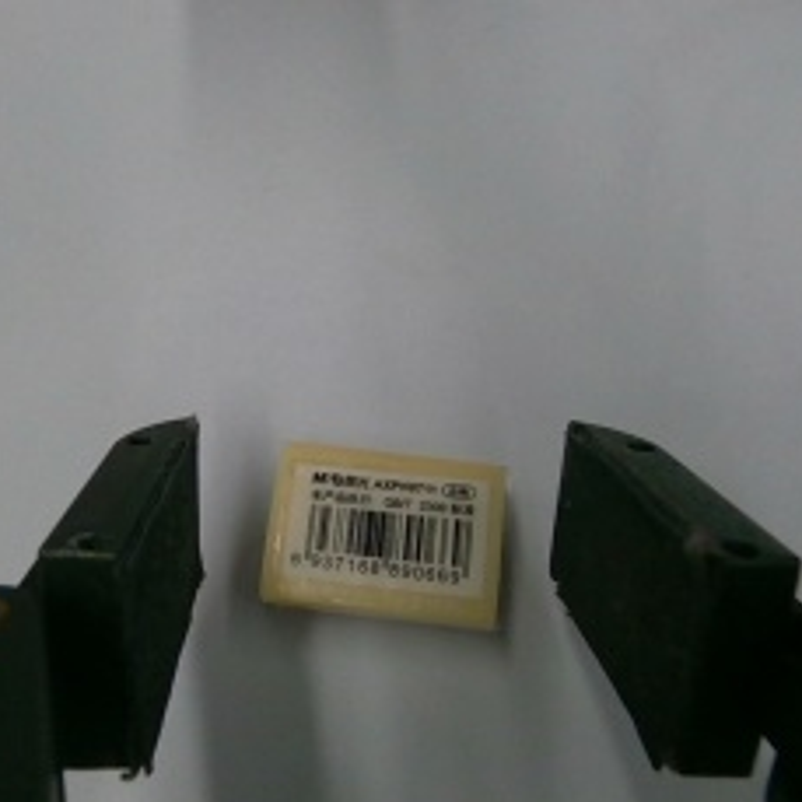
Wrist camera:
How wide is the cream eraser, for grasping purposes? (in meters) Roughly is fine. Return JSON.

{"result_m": 0.02}

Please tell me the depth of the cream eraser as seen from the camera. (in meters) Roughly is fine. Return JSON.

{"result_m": 0.11}

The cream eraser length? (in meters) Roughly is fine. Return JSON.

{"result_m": 0.03}

